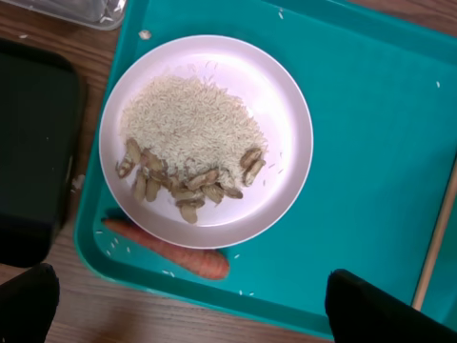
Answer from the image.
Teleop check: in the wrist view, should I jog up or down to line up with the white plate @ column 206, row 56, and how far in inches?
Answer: 1.8 up
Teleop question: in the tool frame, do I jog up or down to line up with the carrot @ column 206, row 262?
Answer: down
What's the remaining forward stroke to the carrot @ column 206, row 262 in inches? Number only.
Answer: 6.1
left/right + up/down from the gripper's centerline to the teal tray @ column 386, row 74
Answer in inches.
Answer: 6.9 right, 1.2 up
